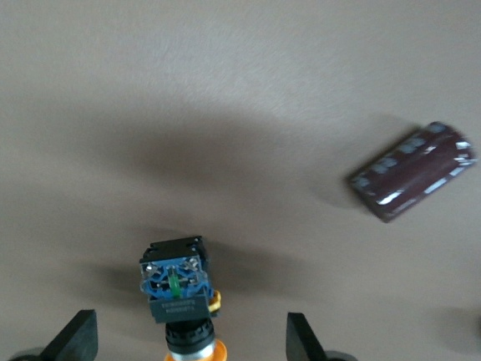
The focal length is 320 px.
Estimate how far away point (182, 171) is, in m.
0.19
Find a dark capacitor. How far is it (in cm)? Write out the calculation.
Location: (435, 154)
Endpoints: (397, 145), (430, 193)
Apparent size = sqrt((430 - 397)^2 + (193 - 145)^2) = 58 px
Actual size ≈ 3.0 cm
Depth = focal length * actual size / apparent size = 320 * 3.0 / 58 = 16.6 cm
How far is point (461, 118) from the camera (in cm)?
17.7
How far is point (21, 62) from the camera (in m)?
0.17
